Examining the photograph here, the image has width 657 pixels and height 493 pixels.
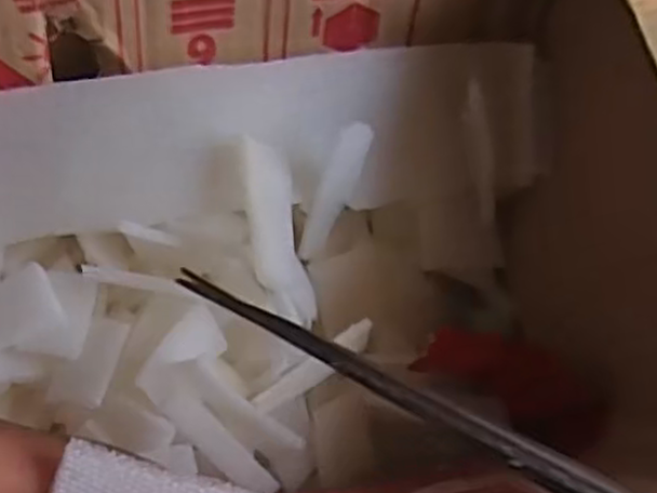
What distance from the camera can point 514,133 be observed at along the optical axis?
0.272 meters

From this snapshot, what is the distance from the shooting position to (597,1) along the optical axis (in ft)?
0.821

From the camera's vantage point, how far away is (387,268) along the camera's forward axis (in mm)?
285

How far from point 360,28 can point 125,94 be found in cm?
7.6

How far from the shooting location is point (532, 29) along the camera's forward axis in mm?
270

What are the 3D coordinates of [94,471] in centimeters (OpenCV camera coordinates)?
(-3.9, 3.7, 12.9)

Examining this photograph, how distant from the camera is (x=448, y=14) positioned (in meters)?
0.271

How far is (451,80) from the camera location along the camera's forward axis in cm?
26.9

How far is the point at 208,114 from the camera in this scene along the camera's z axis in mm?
241

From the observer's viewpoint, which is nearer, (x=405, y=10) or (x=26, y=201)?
(x=26, y=201)

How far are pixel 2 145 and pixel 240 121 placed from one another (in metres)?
0.071

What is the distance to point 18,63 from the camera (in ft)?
0.771

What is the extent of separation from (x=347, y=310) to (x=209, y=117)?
7.8 cm

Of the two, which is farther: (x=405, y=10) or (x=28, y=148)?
(x=405, y=10)

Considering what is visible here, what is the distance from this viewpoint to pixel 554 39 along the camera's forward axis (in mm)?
265

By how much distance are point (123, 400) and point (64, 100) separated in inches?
3.54

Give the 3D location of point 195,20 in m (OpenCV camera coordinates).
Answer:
(-0.041, -0.067, 0.247)

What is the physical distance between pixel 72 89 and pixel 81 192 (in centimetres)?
3.0

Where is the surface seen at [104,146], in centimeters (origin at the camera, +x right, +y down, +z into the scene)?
(-6.6, -3.0, 23.6)

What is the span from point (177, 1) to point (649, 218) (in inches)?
5.47
